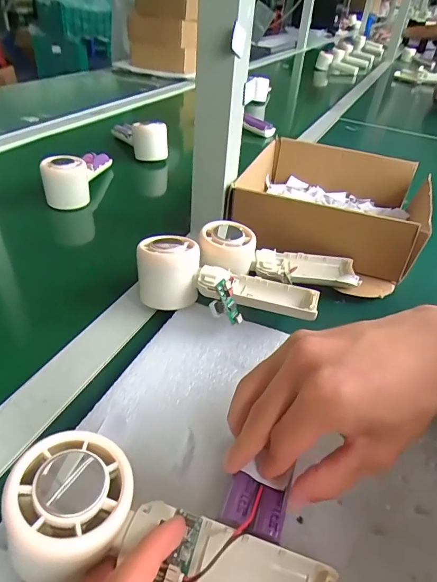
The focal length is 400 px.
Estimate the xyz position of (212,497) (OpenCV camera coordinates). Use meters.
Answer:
(-0.004, 0.122, 0.240)

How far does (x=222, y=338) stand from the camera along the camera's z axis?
0.347m

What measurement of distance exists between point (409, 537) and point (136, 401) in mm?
187

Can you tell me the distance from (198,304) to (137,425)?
13.6 centimetres

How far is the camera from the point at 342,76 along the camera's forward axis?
1.587 m

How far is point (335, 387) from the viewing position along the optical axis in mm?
185

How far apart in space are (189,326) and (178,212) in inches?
16.77

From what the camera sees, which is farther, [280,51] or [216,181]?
[280,51]

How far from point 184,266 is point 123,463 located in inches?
7.44

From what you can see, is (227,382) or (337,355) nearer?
(337,355)

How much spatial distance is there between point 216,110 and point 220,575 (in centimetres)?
37.9

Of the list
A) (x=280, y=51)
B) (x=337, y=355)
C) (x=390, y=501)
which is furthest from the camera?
(x=280, y=51)

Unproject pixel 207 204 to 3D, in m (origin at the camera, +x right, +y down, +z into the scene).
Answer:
(-0.013, -0.100, 0.467)

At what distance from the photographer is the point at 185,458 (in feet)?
0.850

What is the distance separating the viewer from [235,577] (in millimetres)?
204

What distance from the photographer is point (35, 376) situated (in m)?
0.309

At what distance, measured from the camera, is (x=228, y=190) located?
0.448 metres

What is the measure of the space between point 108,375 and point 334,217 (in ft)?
0.885

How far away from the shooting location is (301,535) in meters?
0.228

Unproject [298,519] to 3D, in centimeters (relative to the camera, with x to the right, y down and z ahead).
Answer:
(4.6, 13.2, 23.4)

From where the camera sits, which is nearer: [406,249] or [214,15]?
[214,15]

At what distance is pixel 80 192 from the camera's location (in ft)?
1.745

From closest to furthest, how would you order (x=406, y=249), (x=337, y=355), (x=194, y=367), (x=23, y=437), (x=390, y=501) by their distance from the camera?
(x=337, y=355) → (x=390, y=501) → (x=23, y=437) → (x=194, y=367) → (x=406, y=249)
